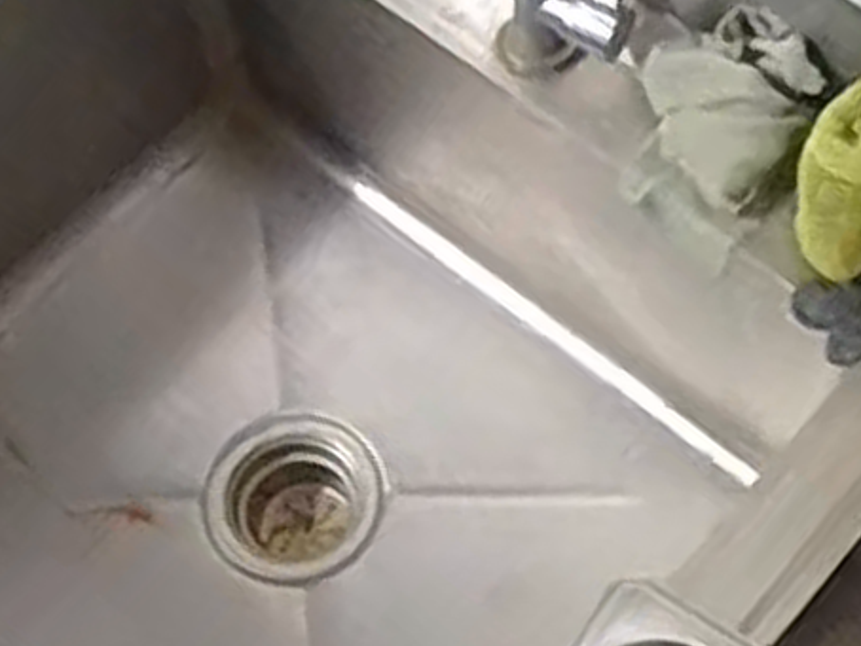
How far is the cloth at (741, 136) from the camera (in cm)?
74.4
